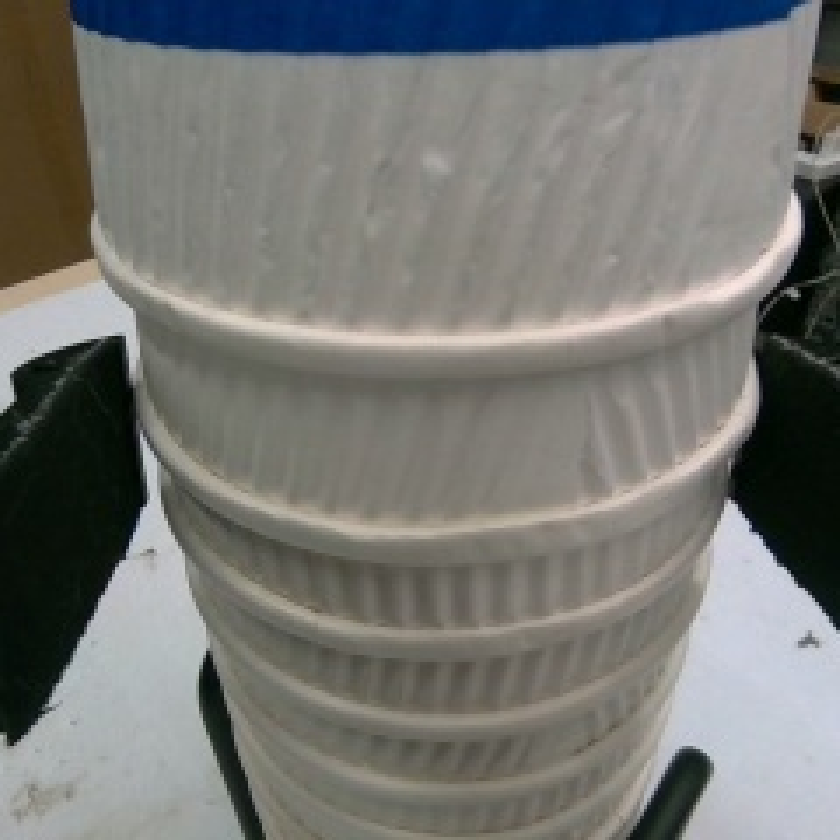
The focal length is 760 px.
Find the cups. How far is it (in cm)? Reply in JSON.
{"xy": [432, 456], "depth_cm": 6.0}
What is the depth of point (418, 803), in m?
0.086
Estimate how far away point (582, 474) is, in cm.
6.2
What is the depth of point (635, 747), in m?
0.097
